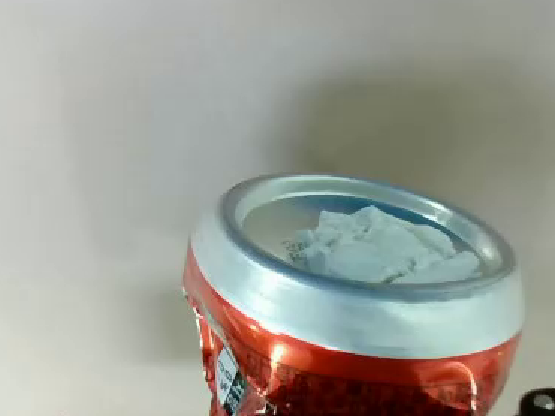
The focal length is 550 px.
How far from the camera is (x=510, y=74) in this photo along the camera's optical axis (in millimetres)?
116

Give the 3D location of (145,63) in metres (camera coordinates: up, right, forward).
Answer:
(0.035, -0.031, 0.125)

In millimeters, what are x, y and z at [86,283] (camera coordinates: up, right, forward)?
(-21, -55, 148)

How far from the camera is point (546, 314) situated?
0.442 ft

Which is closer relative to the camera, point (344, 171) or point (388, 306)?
point (388, 306)

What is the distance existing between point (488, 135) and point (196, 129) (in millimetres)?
69

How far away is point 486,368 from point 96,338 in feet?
0.368

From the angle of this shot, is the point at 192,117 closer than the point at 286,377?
No

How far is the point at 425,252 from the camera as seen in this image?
0.323ft

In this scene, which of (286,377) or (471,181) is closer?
(286,377)

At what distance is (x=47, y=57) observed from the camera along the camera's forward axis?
0.129 m

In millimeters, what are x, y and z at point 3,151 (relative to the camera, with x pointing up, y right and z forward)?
(17, -76, 140)

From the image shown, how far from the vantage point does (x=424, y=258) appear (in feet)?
0.319

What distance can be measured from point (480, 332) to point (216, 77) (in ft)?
0.262

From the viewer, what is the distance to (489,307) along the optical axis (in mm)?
89

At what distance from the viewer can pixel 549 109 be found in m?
0.117

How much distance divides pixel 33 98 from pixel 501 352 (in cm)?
12.5

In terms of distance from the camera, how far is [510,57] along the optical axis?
0.376ft

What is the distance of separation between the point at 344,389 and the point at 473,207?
0.066m

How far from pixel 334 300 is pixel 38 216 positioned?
0.099m

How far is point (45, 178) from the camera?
14.0 cm
